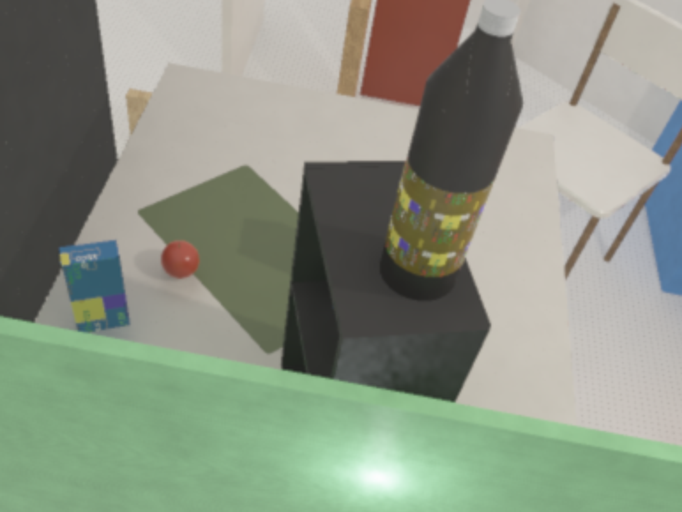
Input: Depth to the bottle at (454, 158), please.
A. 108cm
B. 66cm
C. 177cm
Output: B. 66cm
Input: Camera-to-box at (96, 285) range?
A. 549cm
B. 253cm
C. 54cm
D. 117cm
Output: D. 117cm
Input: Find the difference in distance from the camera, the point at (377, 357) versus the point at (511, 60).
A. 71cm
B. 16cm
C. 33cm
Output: B. 16cm
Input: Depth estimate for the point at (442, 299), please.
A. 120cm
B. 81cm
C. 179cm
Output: B. 81cm
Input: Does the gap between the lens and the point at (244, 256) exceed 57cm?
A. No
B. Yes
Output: B. Yes
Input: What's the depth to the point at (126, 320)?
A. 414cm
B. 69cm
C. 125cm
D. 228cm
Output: C. 125cm
